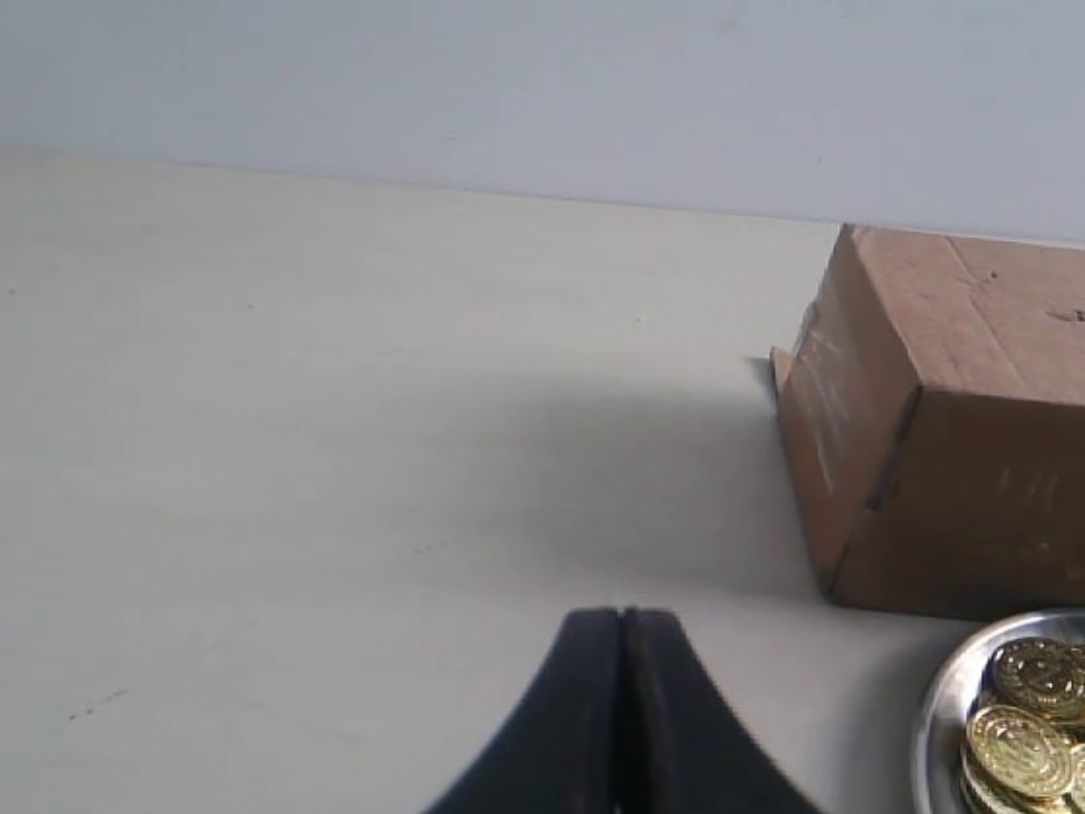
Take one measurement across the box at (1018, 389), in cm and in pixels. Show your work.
True size ≈ 15.9 cm
Endpoints: (1004, 614), (1028, 247)
Size in the image = sqrt((1028 - 1004)^2 + (614 - 247)^2) = 368 px
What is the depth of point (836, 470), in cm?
37.8
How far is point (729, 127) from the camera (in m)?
0.647
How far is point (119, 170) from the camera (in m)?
0.614
